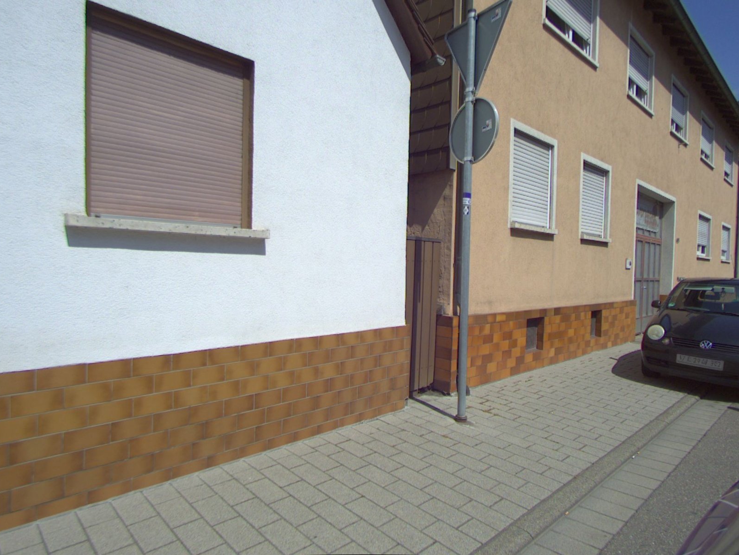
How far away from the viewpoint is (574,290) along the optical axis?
25.4ft

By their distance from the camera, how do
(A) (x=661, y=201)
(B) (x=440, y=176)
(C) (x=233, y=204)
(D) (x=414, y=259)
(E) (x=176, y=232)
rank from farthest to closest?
(A) (x=661, y=201) → (B) (x=440, y=176) → (D) (x=414, y=259) → (C) (x=233, y=204) → (E) (x=176, y=232)

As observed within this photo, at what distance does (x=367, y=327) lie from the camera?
4.25 m

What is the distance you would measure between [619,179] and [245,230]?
8263 millimetres

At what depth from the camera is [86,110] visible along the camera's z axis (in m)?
2.64

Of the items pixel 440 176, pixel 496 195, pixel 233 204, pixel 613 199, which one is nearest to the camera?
pixel 233 204

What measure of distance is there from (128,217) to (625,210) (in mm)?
9274

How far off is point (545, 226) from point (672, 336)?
7.02ft

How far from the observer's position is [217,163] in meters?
3.29

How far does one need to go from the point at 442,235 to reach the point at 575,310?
11.3 ft

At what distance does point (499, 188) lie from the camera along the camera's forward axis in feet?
19.5

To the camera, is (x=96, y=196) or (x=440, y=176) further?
(x=440, y=176)

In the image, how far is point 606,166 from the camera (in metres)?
8.67

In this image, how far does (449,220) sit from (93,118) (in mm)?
3703

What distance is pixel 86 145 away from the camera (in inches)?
104

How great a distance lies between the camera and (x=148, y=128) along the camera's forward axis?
295 cm

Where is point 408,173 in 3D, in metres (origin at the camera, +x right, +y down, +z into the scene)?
(0.50, -1.26, 5.74)

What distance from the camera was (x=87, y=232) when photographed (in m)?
2.68

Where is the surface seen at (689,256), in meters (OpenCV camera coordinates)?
(9.15, -0.58, 13.20)

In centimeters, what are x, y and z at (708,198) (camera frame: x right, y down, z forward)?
(1087, -244, 1478)

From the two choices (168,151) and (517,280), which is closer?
(168,151)

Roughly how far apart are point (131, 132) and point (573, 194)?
681 centimetres

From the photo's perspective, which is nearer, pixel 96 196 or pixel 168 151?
pixel 96 196
